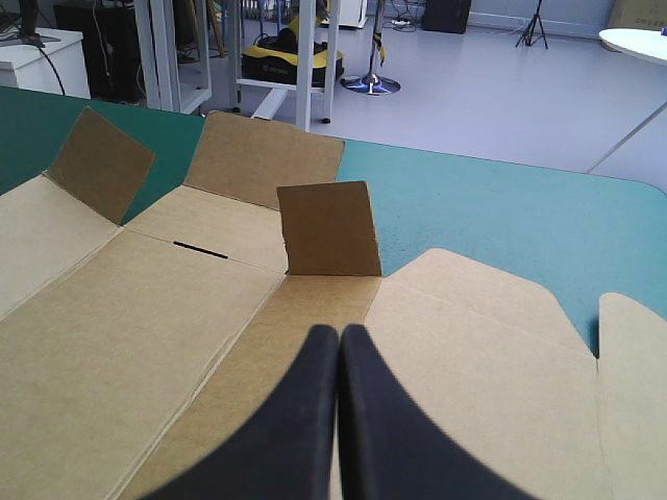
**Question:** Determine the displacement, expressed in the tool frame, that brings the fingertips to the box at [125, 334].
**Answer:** Left: 16.2 cm; down: 14.7 cm; forward: 24.1 cm

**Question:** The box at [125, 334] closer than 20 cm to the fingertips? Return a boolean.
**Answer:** False

